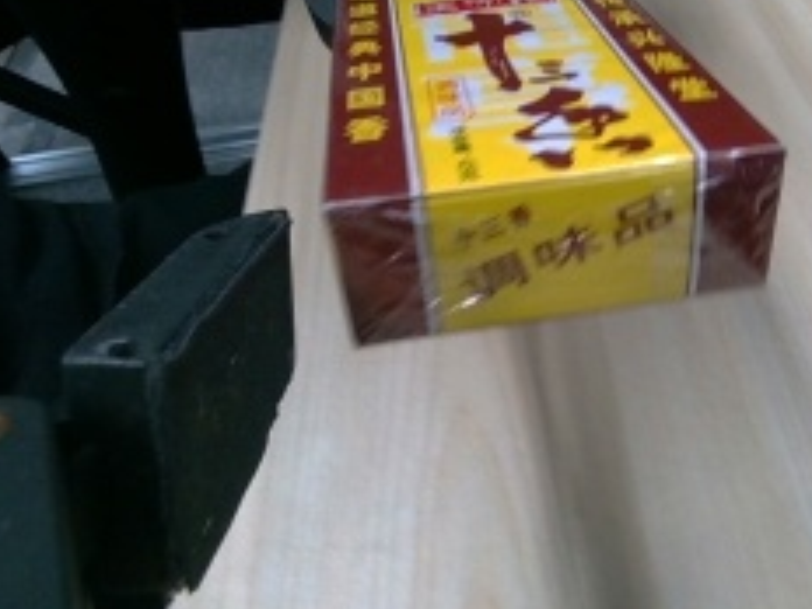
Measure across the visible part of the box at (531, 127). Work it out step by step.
Actual span: about 5.9 cm
Opposite edges: (328, 156), (733, 99)
Apparent span = sqrt((733 - 328)^2 + (156 - 99)^2) = 409 px
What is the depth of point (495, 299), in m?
0.10
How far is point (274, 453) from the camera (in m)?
0.19
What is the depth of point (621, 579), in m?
0.16
